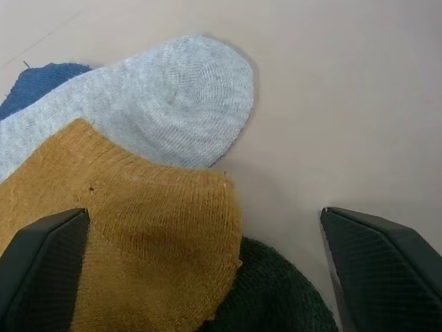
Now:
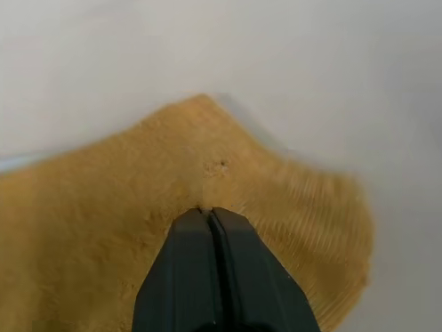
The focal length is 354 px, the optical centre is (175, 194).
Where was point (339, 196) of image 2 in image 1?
moved
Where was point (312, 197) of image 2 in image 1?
moved
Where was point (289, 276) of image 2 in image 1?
on the gripper
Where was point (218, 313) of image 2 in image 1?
on the gripper
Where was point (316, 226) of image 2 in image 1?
moved
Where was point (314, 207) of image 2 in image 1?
moved
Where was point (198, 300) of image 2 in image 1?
on the gripper
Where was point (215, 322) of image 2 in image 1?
on the gripper
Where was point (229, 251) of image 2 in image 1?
on the gripper
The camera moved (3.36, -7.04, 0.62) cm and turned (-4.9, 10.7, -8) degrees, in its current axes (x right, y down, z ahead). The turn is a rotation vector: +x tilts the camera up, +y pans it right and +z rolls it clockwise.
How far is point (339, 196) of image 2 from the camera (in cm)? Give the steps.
Same point in image 1: it moved, so can't triangulate
Depth by eye ≈ 9.8 cm
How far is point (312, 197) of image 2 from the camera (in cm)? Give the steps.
Same point in image 1: it moved, so can't triangulate
Depth by eye ≈ 10.0 cm
